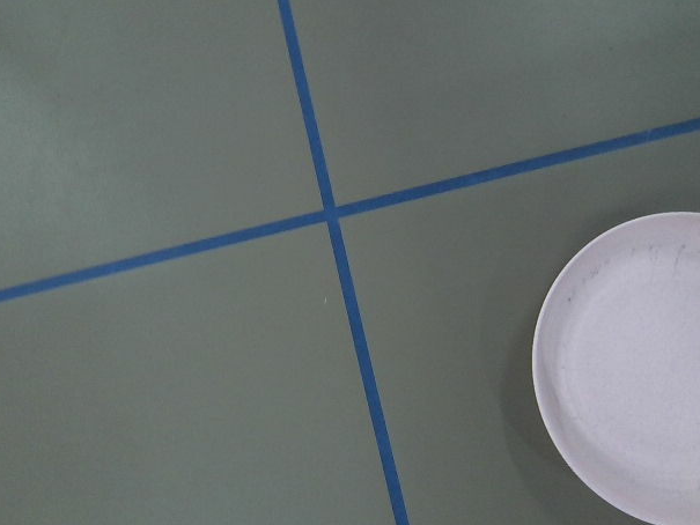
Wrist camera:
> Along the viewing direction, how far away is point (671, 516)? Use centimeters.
37.6 centimeters
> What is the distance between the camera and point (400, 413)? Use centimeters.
42.3 centimeters
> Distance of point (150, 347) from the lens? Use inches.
17.4 inches
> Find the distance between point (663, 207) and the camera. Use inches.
17.1 inches
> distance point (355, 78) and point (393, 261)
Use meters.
0.161 meters
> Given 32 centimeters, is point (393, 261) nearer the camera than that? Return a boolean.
False
